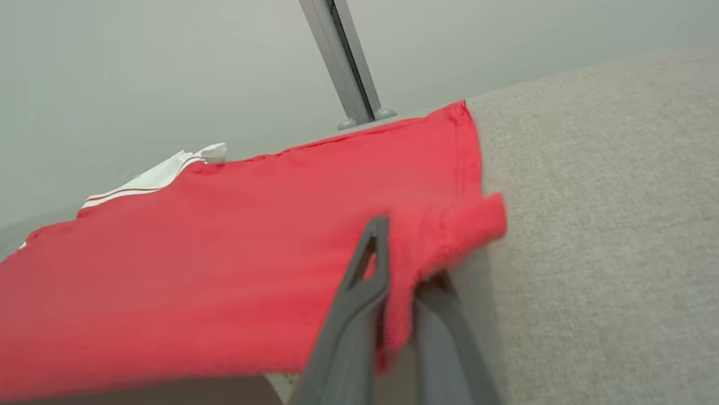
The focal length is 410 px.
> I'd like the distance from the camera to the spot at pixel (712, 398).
12.8cm.
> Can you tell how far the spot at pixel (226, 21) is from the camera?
63.6cm.
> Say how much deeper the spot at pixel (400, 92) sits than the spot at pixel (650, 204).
48.4cm.
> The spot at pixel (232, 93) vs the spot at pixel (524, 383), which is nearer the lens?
The spot at pixel (524, 383).
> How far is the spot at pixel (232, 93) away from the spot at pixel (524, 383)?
67.4cm.
